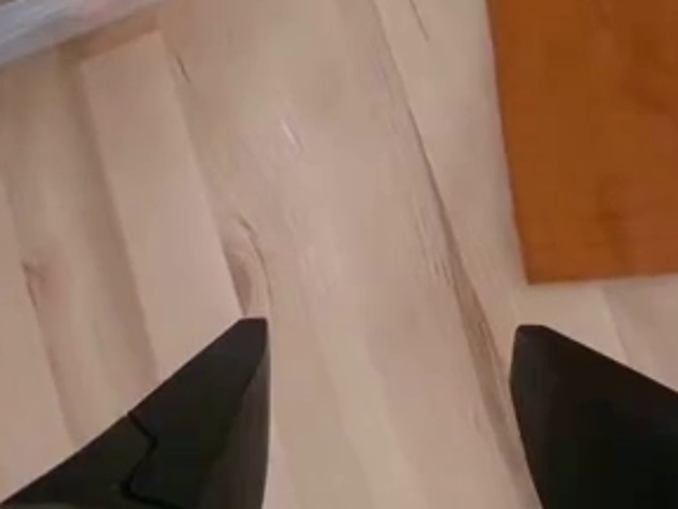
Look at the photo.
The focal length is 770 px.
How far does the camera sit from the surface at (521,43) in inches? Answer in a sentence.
From where the picture was taken, the surface at (521,43) is about 11.8 inches away.
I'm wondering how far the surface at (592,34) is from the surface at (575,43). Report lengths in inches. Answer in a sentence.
The estimated distance from the surface at (592,34) to the surface at (575,43) is 0.3 inches.
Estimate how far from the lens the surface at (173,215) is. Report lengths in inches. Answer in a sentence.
The distance between the lens and the surface at (173,215) is 12.8 inches.
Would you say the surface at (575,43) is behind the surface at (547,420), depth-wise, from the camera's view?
yes
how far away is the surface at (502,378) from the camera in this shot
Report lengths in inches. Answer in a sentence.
The image puts the surface at (502,378) at a depth of 11.9 inches.
